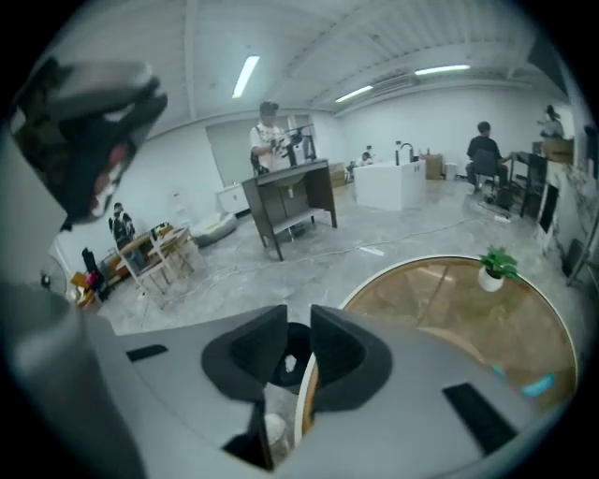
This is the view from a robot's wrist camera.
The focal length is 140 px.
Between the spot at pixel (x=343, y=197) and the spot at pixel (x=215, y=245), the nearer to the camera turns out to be the spot at pixel (x=215, y=245).
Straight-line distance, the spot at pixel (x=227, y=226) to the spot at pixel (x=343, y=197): 2.19 metres.
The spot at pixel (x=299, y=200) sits 1.65 metres from the camera.
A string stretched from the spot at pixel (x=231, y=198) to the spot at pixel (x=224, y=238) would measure 1.16 metres.
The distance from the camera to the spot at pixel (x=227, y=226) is 2.32 metres.
